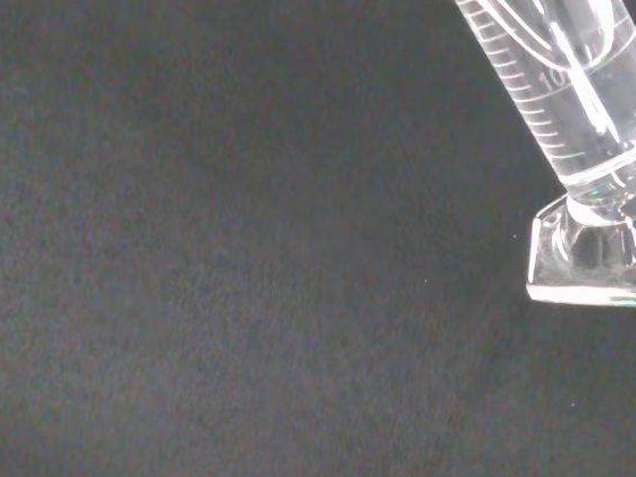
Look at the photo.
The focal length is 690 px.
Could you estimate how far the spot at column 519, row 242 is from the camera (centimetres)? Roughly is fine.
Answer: 28 centimeters.
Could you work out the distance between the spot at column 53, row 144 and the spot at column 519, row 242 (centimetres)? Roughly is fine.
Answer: 19 centimeters.
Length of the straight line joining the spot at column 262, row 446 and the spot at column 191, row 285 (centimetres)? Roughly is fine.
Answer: 8 centimeters.
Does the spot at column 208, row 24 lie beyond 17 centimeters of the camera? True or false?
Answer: True.
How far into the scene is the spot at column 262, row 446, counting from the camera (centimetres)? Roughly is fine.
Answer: 29 centimeters.
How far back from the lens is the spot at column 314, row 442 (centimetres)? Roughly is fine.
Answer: 29 centimeters.
